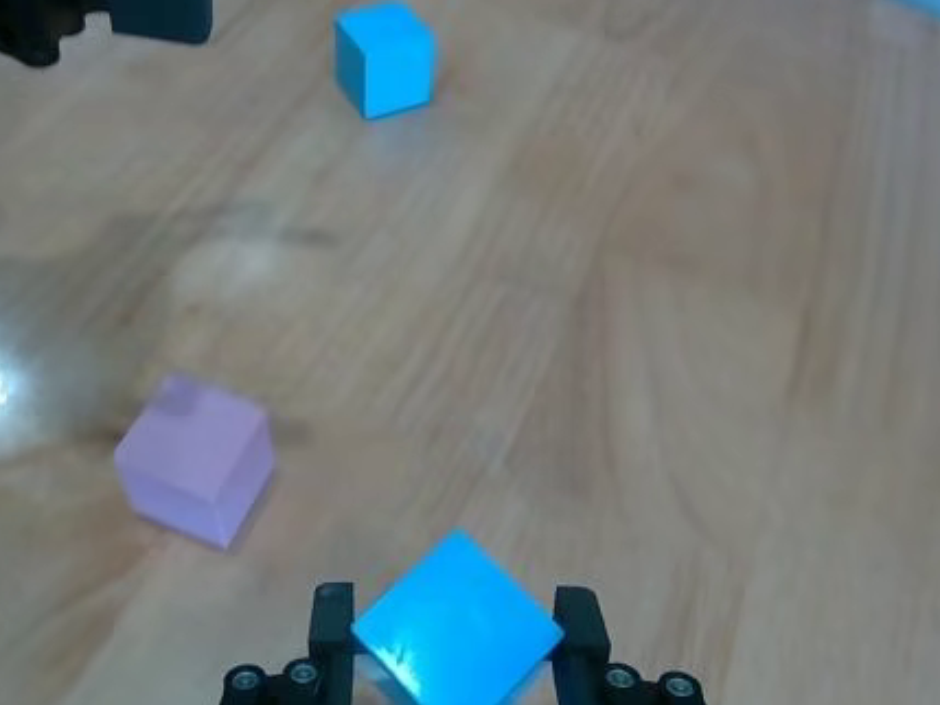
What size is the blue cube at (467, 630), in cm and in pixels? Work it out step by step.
Physical size: about 3.1 cm
Edge pixels: (395, 703), (516, 582)
Apparent size = sqrt((516 - 395)^2 + (703 - 582)^2) = 171 px
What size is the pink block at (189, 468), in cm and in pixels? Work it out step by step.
Physical size: about 4.1 cm
Edge pixels: (162, 523), (228, 392)
Apparent size = sqrt((228 - 162)^2 + (523 - 392)^2) = 147 px
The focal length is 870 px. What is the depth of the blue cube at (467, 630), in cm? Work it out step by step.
Distance = focal length * physical size / apparent size = 870 * 3.1 / 171 = 15.8 cm
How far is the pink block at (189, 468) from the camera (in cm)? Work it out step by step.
Distance = focal length * physical size / apparent size = 870 * 4.1 / 147 = 24.3 cm
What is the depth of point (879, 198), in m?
0.342
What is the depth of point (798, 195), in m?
0.341
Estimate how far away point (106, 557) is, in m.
0.239
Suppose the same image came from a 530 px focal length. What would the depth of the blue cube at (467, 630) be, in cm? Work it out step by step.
Distance = focal length * physical size / apparent size = 530 * 3.1 / 171 = 9.6 cm
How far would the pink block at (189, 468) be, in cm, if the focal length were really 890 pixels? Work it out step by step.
Distance = focal length * physical size / apparent size = 890 * 4.1 / 147 = 24.8 cm
